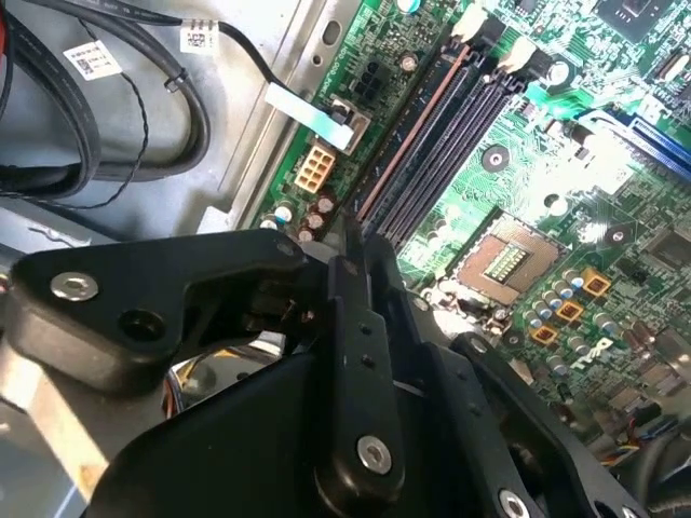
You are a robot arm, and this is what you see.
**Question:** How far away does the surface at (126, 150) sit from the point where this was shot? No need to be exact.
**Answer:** 8 inches.

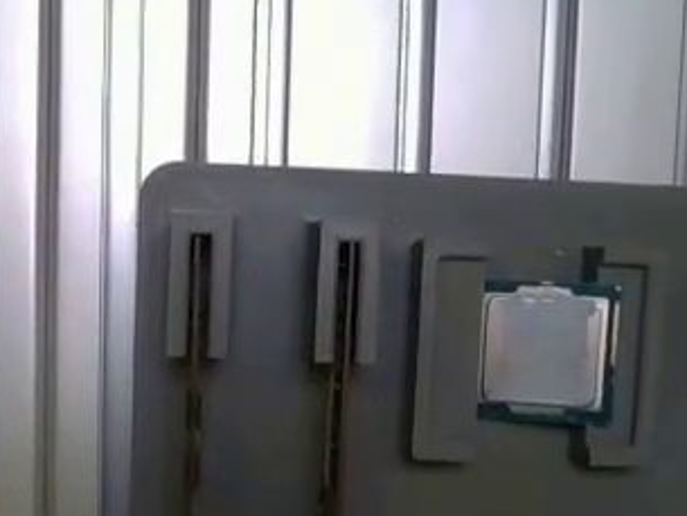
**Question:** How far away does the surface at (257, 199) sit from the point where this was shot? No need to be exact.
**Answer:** 9 inches.

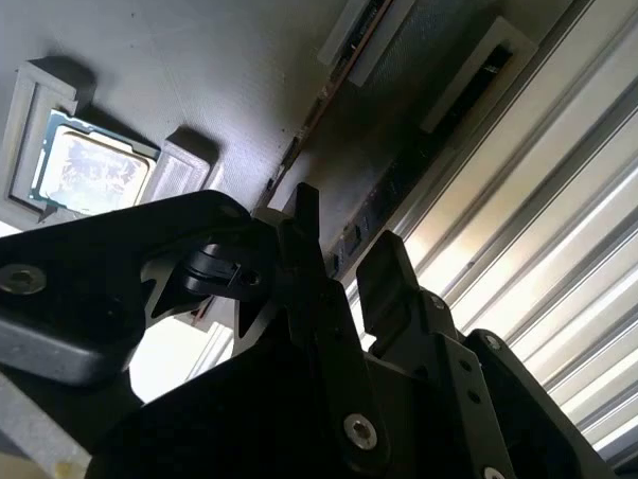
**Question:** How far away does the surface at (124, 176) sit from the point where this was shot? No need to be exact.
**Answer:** 6 inches.

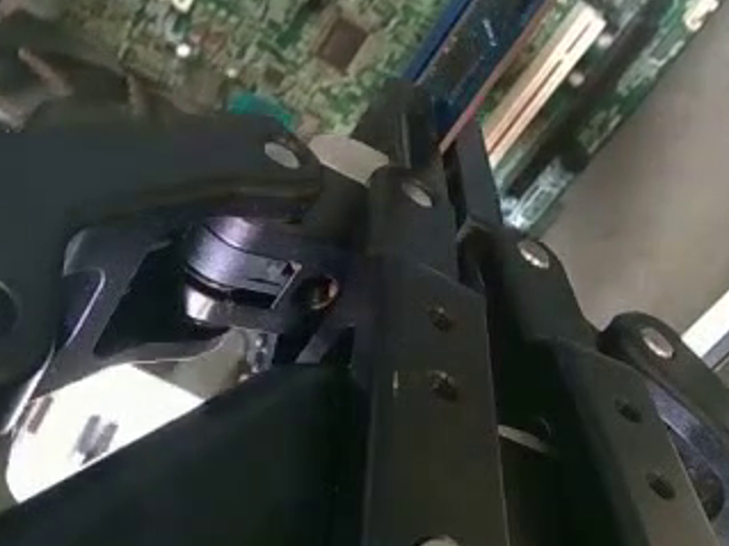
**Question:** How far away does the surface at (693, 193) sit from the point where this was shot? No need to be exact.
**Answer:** 12 inches.

